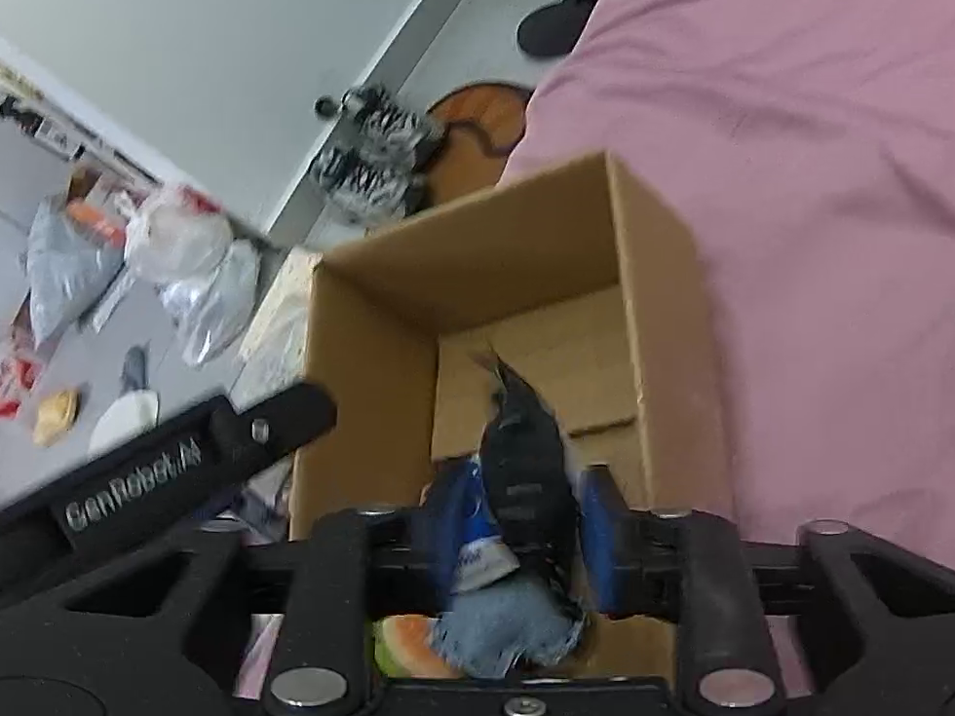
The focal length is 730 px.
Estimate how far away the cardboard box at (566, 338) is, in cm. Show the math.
Actual span ≈ 17.2 cm
Opposite edges: (307, 351), (711, 332)
Apparent span = √((711 - 307)² + (351 - 332)²) = 404 px
Distance = focal length · actual span / apparent span = 730 · 17.2 / 404 = 31.1 cm
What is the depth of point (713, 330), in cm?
31.8
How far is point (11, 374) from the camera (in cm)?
173.8
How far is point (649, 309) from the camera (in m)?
0.239
